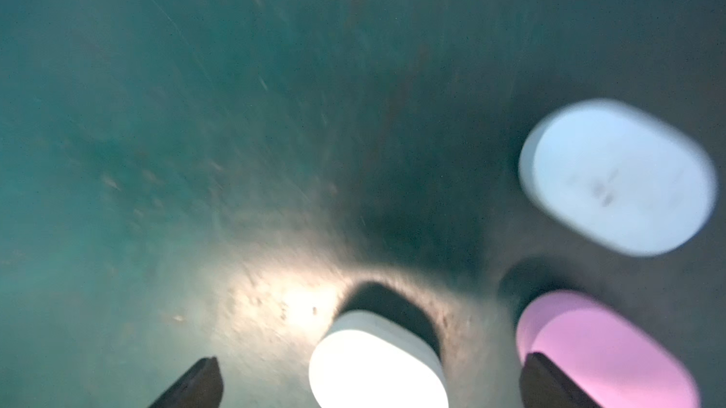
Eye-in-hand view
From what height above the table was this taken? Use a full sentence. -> The lens's height over the table is 15.1 centimetres.
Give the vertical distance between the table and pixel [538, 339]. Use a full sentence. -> Relative to the table, the height of pixel [538, 339] is 2.4 centimetres.
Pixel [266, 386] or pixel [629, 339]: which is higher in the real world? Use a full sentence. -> The one that's higher is pixel [629, 339].
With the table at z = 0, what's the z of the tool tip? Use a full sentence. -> The tool tip's height over the table is 6.1 centimetres.
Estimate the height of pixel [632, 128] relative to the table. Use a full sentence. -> Measured up from the table, pixel [632, 128] is at 2.7 centimetres.
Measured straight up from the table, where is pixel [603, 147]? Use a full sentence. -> Pixel [603, 147] is 2.7 centimetres above the table.
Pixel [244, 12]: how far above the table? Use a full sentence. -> Pixel [244, 12] is 0.0 centimetres above the table.
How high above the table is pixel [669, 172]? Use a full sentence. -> Pixel [669, 172] is 2.7 centimetres above the table.
